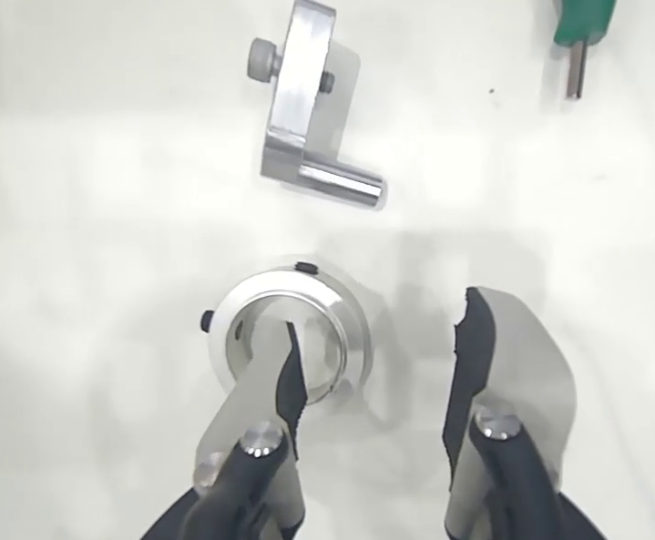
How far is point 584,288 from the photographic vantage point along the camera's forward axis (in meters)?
0.122

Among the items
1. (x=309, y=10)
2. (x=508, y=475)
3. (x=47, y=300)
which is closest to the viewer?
(x=508, y=475)

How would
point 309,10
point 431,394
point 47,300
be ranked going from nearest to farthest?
point 309,10
point 431,394
point 47,300

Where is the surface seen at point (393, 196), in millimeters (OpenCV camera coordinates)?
(19, -22, 133)

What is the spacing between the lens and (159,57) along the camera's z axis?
144mm

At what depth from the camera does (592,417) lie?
0.411 feet

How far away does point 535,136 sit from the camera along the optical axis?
122mm

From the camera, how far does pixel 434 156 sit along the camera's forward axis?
0.129 metres

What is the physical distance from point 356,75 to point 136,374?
12.4cm

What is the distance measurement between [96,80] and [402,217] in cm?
10.5

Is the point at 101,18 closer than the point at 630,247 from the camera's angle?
No

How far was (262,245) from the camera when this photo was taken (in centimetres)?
14.4

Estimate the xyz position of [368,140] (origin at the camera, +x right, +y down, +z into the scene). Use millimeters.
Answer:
(12, -38, 133)

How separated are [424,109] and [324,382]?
91 mm

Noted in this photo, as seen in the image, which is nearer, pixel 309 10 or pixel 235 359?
pixel 309 10

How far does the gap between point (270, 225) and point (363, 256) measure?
0.102 feet

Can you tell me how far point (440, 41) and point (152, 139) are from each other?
0.302ft

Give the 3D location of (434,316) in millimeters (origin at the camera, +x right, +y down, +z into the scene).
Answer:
(33, 14, 134)

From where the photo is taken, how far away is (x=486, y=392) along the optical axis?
0.085 m

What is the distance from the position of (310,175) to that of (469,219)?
1.90 inches

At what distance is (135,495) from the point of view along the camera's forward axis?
166mm

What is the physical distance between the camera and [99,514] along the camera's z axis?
0.171m

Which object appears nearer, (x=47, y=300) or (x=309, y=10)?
(x=309, y=10)
